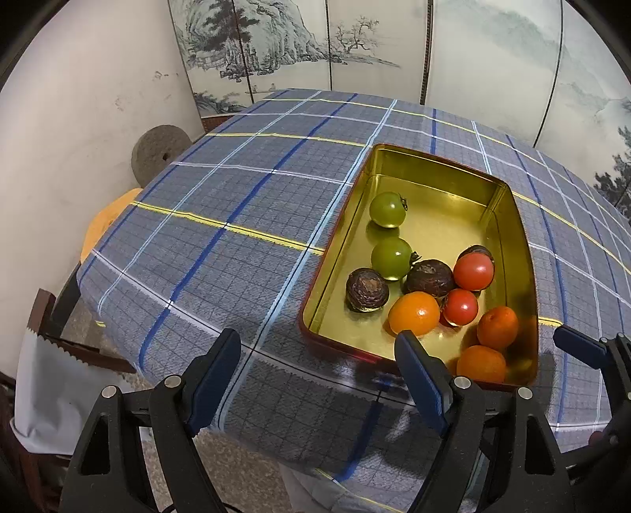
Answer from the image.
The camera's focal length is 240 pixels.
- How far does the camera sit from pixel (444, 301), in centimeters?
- 17.1 cm
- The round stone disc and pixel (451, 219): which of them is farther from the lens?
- The round stone disc
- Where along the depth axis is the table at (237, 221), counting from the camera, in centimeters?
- 26.3 cm
